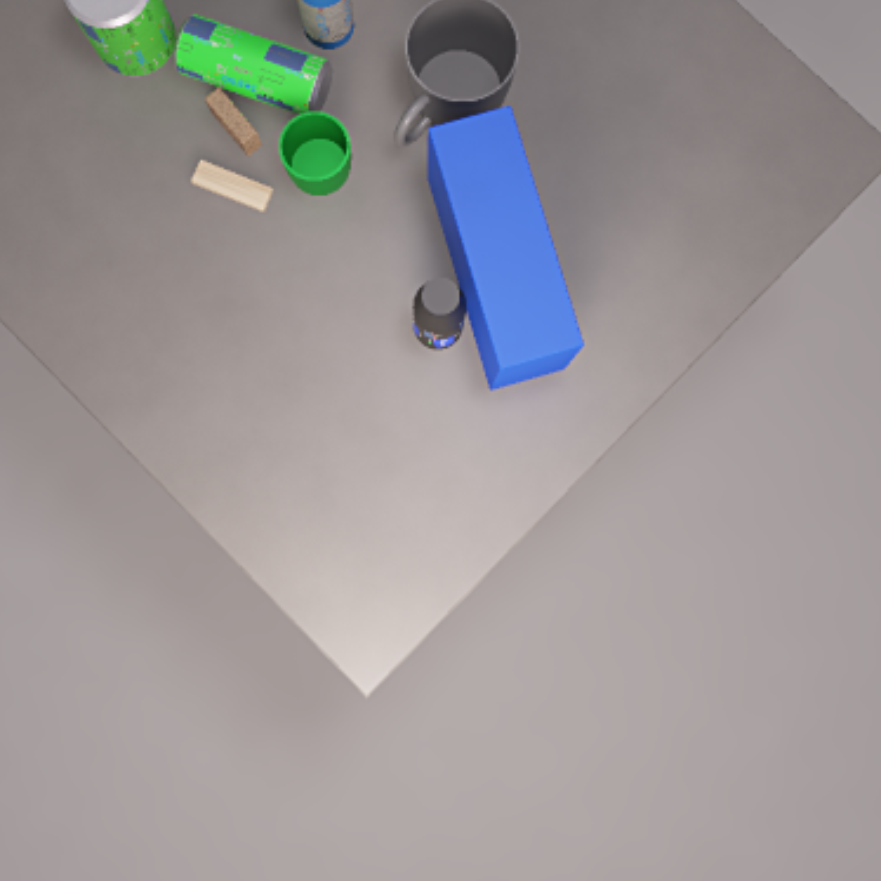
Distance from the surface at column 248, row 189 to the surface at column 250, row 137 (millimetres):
47
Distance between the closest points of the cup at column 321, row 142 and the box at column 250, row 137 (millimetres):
25
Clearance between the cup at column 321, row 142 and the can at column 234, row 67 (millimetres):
8
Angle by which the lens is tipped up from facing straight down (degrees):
5
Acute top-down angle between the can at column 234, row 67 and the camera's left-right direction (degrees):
20
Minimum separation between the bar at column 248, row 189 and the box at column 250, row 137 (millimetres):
20
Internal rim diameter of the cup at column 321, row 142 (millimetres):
56
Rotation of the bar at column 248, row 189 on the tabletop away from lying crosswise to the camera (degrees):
22
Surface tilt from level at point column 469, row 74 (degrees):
0
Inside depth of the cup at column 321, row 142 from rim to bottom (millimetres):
53
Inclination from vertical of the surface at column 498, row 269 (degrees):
90
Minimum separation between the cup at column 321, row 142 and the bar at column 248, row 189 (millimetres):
19
